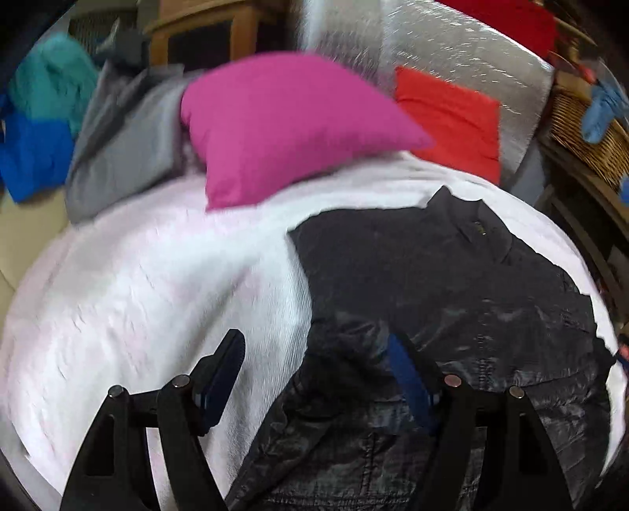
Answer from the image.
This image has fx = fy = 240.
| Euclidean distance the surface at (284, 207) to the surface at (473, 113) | 29 inches |
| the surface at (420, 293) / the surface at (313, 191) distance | 9 inches |
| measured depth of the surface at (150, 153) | 11 inches |
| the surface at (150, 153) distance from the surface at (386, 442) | 18 inches |
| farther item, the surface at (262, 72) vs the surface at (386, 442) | the surface at (262, 72) |
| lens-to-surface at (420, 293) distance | 6 inches |
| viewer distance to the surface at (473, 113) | 21 inches |
